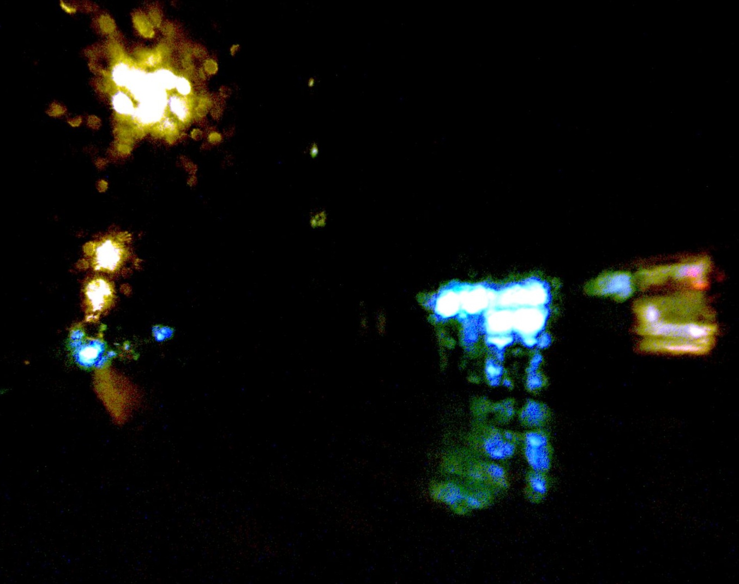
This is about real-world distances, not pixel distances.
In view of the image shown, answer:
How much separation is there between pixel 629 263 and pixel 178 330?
54.8 metres

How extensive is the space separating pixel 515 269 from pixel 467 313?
1.76 metres

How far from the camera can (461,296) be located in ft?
47.7

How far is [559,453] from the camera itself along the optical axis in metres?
7.15

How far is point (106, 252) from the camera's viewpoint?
37506mm

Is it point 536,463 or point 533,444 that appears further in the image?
point 533,444

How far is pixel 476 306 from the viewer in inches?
550

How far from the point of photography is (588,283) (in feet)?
37.4

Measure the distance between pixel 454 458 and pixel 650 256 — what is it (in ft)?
17.1

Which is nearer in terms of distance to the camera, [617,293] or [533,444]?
[533,444]

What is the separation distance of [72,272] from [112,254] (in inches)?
1199

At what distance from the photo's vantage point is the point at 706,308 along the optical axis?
359 inches

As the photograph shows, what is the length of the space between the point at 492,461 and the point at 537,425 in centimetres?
327

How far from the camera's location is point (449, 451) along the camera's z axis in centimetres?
752

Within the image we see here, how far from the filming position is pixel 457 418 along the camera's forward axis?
10673 millimetres

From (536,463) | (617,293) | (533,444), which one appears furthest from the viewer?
(617,293)

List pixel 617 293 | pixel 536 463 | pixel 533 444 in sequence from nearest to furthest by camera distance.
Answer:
pixel 536 463 → pixel 533 444 → pixel 617 293

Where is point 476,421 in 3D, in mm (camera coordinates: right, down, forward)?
(2287, 2721, 10182)

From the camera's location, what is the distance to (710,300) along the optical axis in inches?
362

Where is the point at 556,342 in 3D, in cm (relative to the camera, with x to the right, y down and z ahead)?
(456, 127, 1203)

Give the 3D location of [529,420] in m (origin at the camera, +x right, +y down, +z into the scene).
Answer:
(3.37, 2.71, 10.14)

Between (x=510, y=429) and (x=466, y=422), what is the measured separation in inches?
39.5
